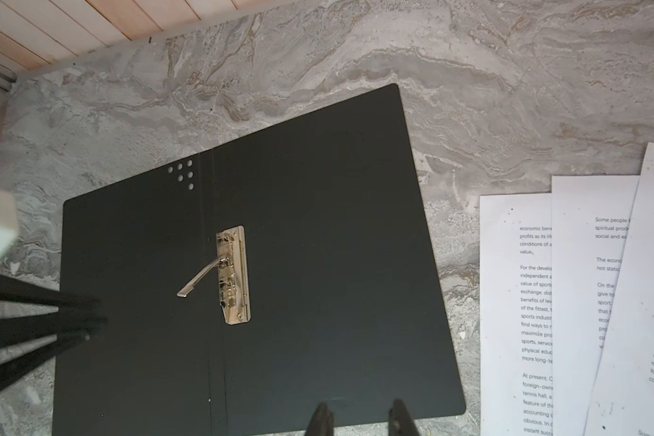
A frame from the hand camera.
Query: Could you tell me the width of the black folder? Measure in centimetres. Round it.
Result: 31 cm
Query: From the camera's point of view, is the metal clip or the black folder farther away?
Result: the metal clip
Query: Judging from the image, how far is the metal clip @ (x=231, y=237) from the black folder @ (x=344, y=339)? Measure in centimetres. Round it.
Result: 17 cm
